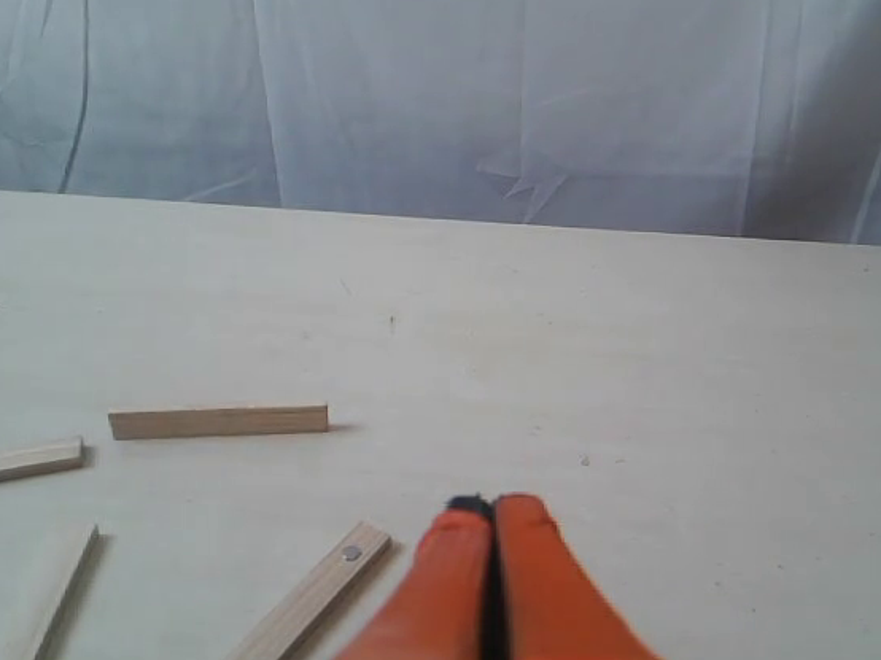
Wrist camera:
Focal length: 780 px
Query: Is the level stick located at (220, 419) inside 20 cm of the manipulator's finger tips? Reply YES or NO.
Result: NO
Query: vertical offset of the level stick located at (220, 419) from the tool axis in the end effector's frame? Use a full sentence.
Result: The TCP, moving up or down in the gripper frame to center on the level stick located at (220, 419), needs to go 11.2 cm down.
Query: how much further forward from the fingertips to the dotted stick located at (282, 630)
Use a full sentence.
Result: The dotted stick located at (282, 630) lies ahead of the gripper tips, along the gripper axis, by 15.7 cm.
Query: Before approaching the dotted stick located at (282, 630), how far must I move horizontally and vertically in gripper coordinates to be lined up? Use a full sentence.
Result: Aligning the claw with the dotted stick located at (282, 630) in the gripper's own frame takes 8.5 cm to the left and 14.7 cm down.
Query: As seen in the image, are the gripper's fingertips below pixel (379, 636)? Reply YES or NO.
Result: NO.
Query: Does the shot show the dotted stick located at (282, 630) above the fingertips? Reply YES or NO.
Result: NO.
